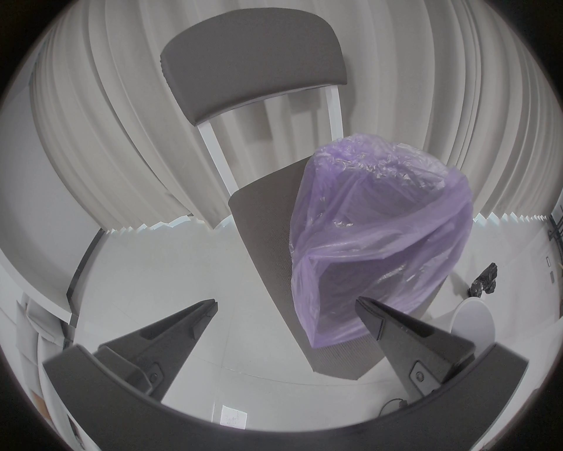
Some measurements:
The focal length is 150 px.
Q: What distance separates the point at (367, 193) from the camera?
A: 8.8 in
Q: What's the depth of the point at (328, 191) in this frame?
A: 8.8 in
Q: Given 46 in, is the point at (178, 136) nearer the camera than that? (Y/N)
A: Y
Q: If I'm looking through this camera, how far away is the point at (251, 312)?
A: 22.1 in
